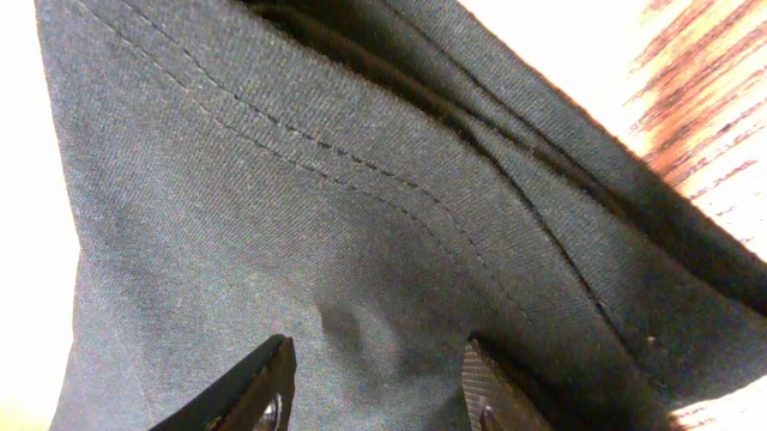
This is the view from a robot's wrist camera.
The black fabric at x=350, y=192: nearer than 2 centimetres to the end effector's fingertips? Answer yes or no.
No
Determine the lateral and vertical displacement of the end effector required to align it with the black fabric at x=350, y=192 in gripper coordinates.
0.6 centimetres left, 4.1 centimetres up
